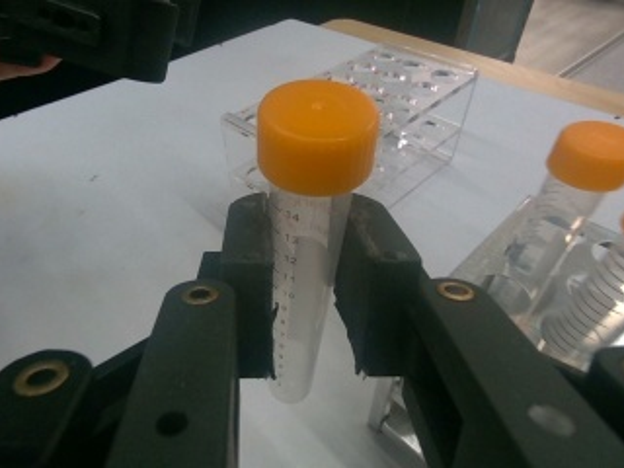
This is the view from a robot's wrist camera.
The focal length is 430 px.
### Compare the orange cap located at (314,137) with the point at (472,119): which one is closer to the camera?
orange cap located at (314,137)

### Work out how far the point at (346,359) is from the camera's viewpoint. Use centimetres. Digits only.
21.4

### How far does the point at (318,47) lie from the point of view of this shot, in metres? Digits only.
0.506

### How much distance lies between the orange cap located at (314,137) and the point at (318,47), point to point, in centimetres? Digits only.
49.1

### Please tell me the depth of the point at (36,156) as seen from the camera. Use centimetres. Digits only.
33.7

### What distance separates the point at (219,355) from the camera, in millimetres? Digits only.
57

